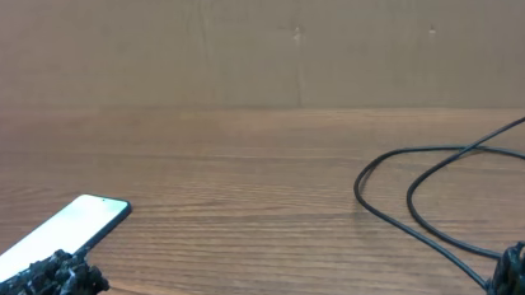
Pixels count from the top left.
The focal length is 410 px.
the phone L-R distance from jaws: 22.2 cm left.
fingertip approach distance the phone: 25.9 cm.
